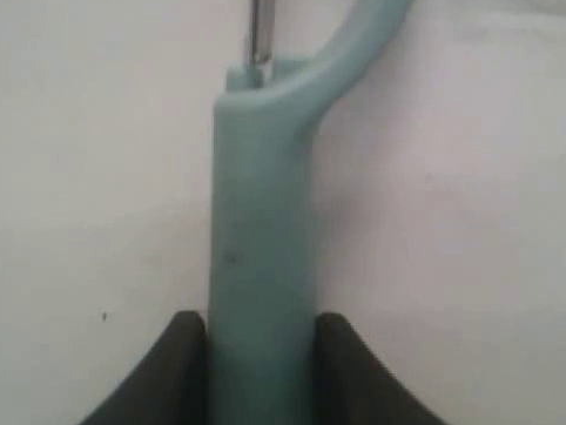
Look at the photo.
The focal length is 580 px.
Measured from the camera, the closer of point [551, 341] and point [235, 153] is point [235, 153].
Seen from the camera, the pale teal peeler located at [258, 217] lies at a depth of 10.1 cm.
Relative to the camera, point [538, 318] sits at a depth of 13.0 cm.
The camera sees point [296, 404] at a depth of 10.3 cm.
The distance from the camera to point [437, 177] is 11.8 cm.
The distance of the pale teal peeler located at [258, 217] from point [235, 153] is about 1.2 cm.
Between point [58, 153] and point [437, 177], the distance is 7.5 cm.
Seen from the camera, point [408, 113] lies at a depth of 11.3 cm.
